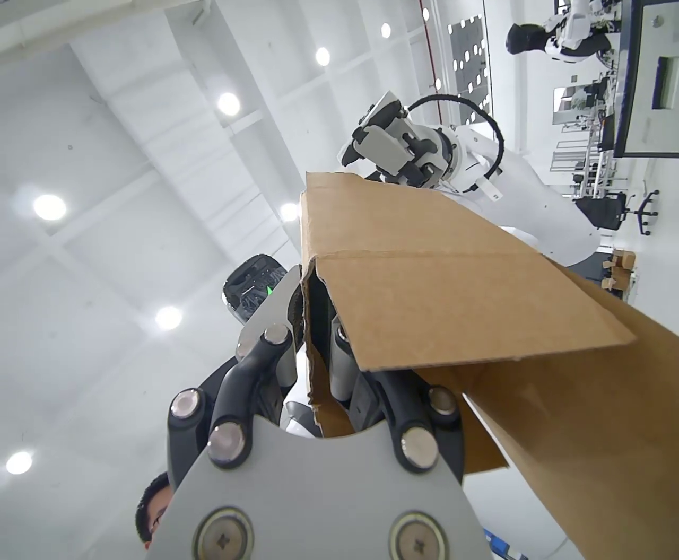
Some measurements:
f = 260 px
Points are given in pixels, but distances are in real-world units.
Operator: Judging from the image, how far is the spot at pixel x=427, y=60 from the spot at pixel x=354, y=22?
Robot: 2356 millimeters
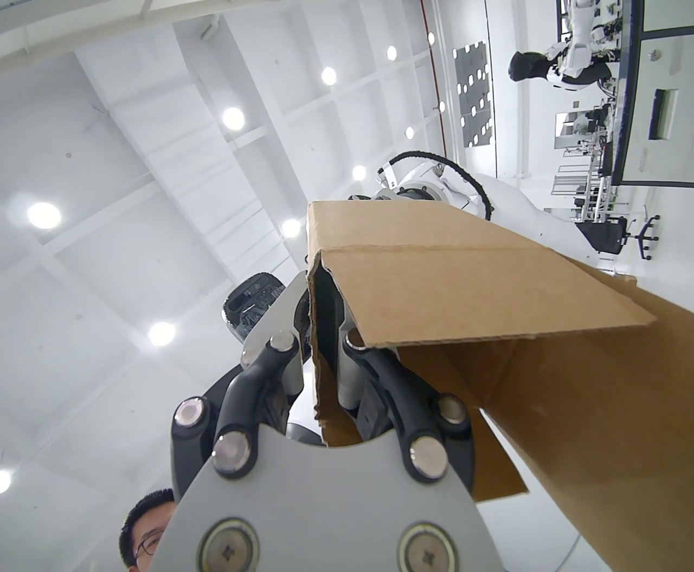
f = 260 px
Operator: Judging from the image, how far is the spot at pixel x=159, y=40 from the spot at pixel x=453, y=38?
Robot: 6951 millimeters
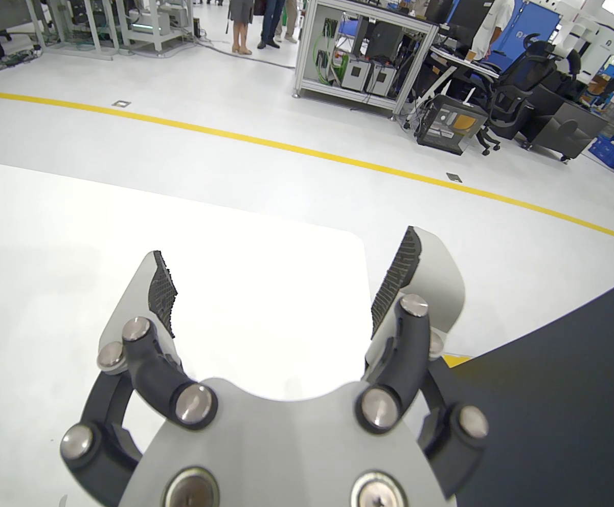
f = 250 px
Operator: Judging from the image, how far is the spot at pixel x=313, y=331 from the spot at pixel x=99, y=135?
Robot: 2157 millimeters
